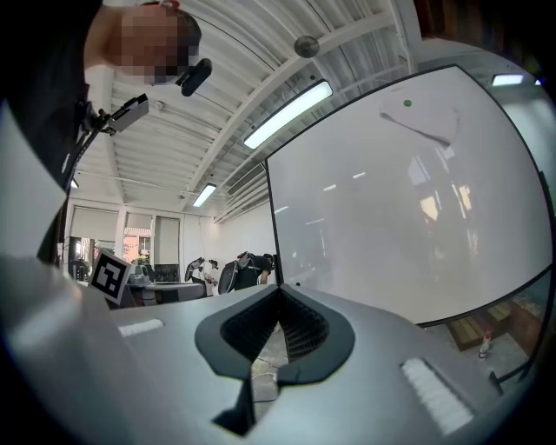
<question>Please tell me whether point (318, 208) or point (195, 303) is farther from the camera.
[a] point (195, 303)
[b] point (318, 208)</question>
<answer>b</answer>
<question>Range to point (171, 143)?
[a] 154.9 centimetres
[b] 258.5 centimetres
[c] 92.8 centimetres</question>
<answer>a</answer>
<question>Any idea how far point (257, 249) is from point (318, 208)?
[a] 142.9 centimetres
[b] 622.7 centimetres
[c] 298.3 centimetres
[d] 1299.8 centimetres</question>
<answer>c</answer>
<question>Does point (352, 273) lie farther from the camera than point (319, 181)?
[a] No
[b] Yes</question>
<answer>a</answer>
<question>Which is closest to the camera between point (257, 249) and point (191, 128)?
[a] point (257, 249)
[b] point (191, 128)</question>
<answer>b</answer>
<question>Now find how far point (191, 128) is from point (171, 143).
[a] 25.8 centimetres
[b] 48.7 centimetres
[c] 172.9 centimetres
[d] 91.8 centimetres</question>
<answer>b</answer>
